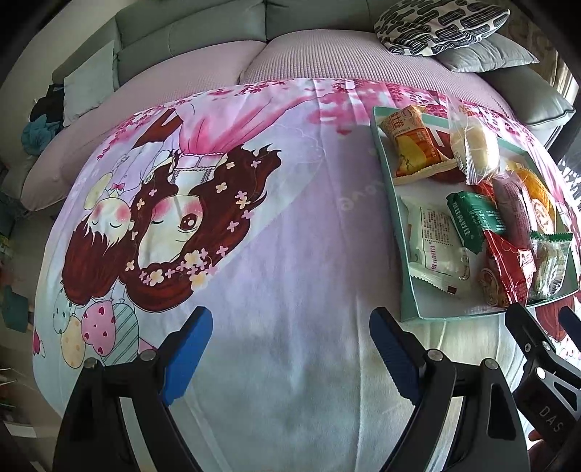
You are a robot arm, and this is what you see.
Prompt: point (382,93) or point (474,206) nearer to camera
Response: I'd say point (474,206).

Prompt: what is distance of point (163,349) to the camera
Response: Roughly 2.9 in from the viewpoint.

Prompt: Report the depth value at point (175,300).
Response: 6.7 in.

